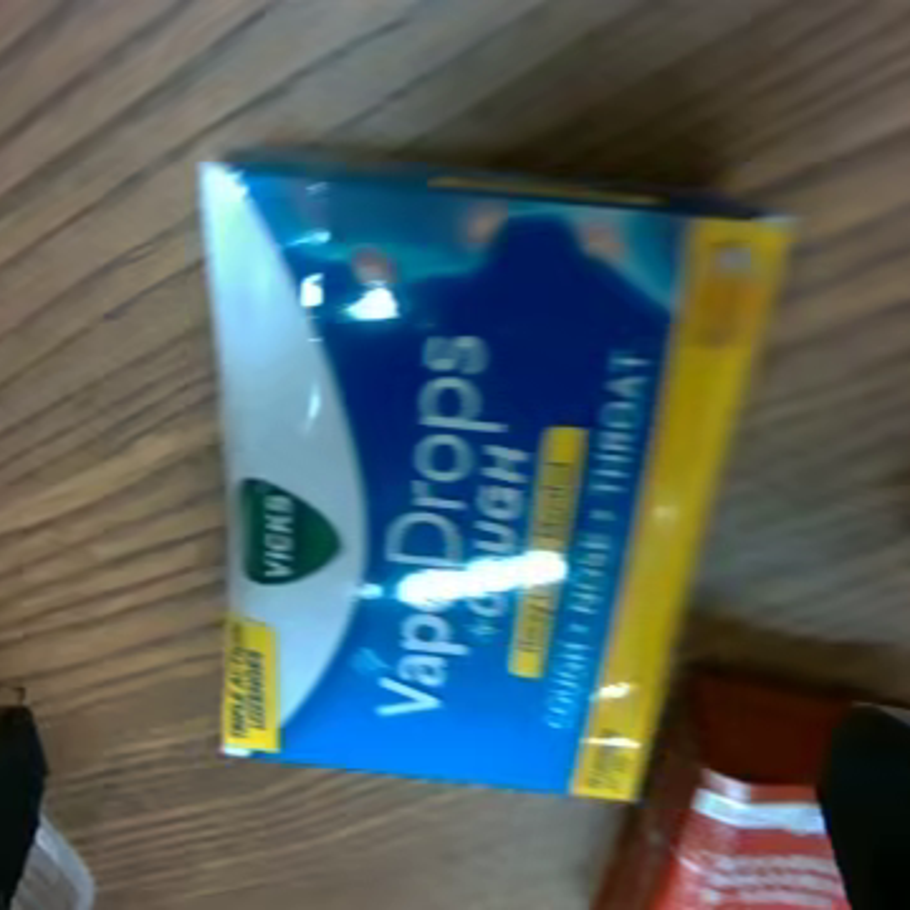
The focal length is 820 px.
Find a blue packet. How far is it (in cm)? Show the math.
Position in the image: (491, 327)
Edge pixels: (227, 450), (709, 502)
Span in pixels = sqrt((709 - 227)^2 + (502 - 450)^2) = 485 px
Physical span ≈ 7.5 cm
Distance from the camera = focal length * physical span / span in pixels = 820 * 7.5 / 485 = 12.7 cm
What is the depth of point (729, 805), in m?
0.15
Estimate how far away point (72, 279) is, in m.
0.15
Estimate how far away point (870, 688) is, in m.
0.18
